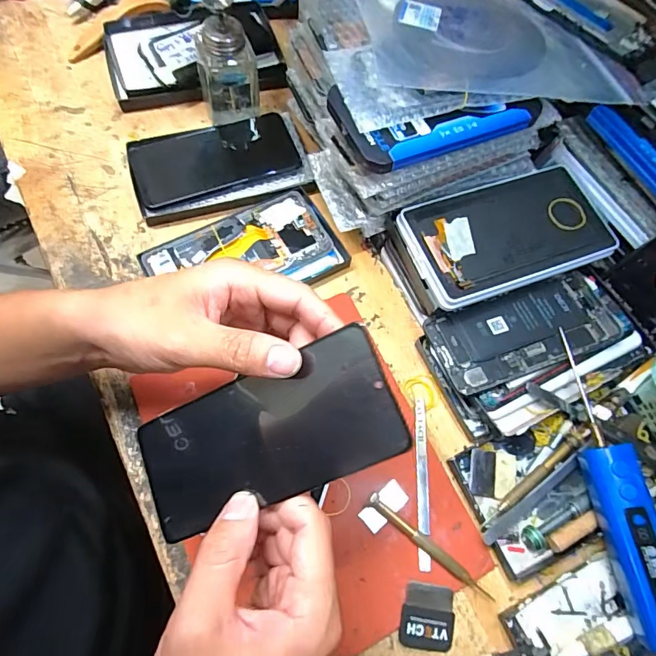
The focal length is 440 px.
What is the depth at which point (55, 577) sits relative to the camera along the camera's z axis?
28.5cm

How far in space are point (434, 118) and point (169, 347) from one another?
0.862 feet

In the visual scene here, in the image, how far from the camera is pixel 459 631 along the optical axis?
32.2cm

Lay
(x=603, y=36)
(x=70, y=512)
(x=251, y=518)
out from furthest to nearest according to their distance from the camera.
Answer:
(x=603, y=36)
(x=70, y=512)
(x=251, y=518)

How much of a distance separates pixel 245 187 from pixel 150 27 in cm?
23.8

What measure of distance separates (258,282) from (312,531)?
133 millimetres

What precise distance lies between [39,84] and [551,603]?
27.06 inches

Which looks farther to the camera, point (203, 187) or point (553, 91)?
point (203, 187)

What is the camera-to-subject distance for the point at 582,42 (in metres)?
0.370

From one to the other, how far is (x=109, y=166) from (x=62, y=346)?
10.31 inches

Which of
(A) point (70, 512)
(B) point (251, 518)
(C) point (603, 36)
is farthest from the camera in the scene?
(C) point (603, 36)

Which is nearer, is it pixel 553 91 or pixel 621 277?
pixel 553 91

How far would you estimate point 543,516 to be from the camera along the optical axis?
1.152 ft

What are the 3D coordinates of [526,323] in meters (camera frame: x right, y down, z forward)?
(0.172, -0.004, 0.384)

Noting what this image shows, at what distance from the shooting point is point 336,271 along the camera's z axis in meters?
0.430

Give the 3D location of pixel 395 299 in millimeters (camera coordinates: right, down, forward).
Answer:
(64, -28, 426)

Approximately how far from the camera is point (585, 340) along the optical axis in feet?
1.228

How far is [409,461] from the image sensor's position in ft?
1.183

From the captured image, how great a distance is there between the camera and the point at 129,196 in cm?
43.9

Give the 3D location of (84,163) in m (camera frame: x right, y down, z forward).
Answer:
(-0.247, -0.166, 0.449)

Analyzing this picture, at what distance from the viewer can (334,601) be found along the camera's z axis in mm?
208

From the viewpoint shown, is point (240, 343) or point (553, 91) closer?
point (240, 343)

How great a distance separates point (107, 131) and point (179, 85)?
3.65 inches
